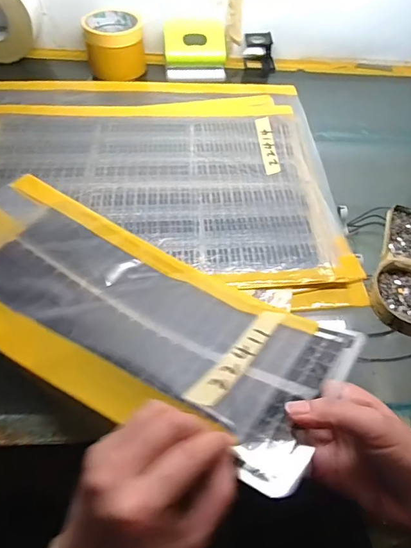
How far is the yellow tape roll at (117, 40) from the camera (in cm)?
66.5
